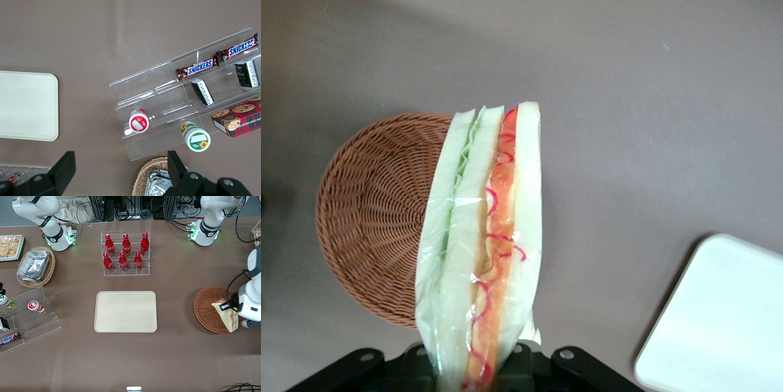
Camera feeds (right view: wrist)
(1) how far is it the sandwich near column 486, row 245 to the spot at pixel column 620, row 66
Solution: 38.1 cm.
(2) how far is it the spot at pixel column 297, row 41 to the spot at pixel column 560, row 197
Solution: 40.9 cm.
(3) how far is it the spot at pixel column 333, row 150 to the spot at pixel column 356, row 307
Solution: 24.4 cm.
